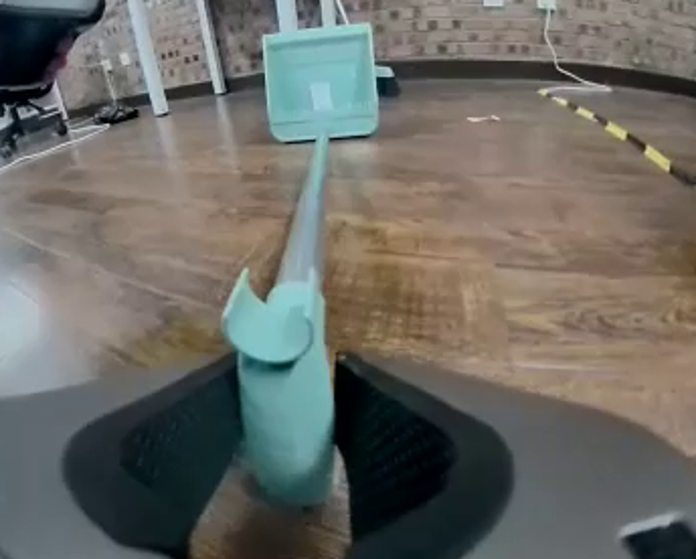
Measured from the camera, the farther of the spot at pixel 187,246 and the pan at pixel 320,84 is the pan at pixel 320,84.
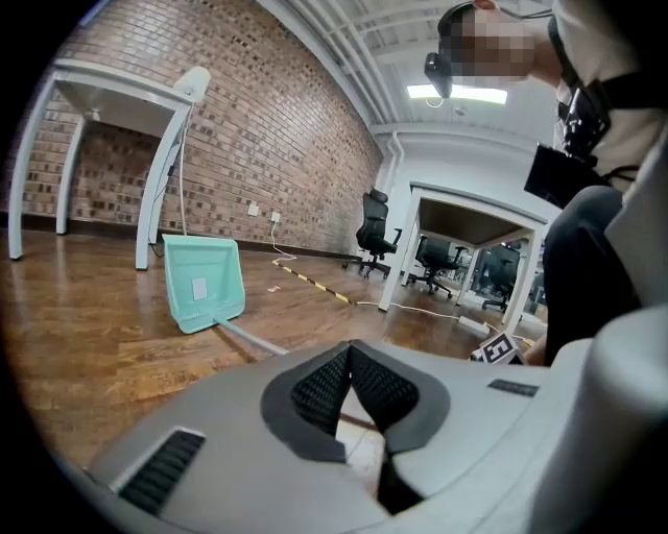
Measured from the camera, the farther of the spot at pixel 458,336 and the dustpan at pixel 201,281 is the spot at pixel 458,336.
